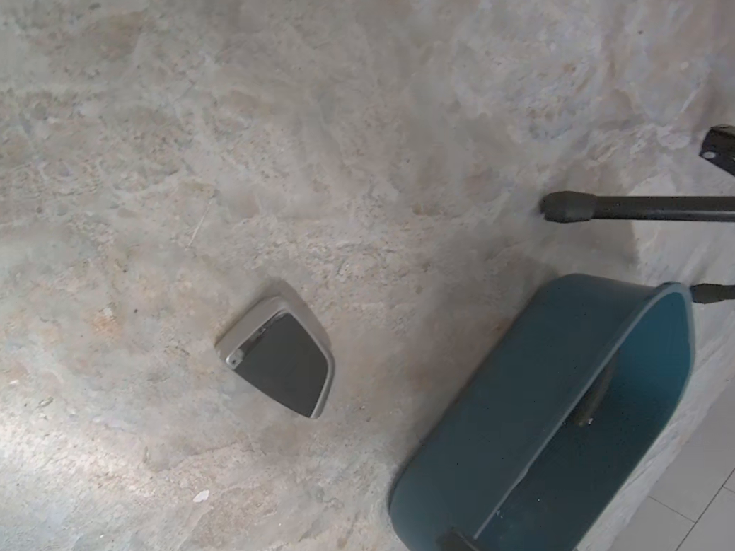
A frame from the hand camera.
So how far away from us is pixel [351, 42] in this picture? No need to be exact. It's roughly 22 centimeters from the lens.
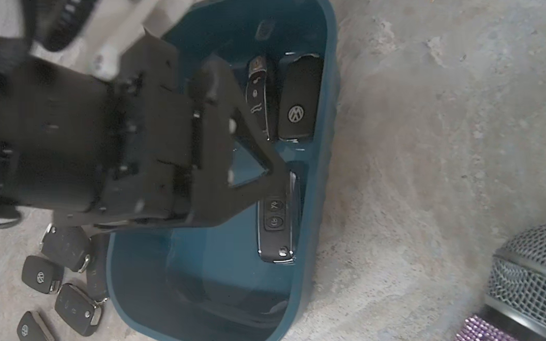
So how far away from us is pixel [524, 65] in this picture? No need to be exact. It's roughly 25 centimeters from the lens.
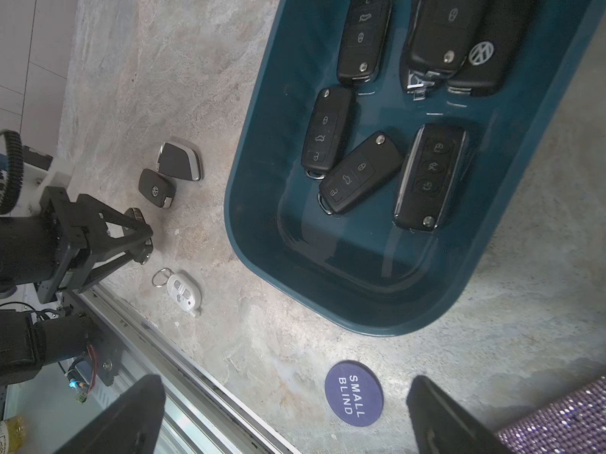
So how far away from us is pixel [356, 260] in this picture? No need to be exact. It's roughly 22 centimeters from the lens.
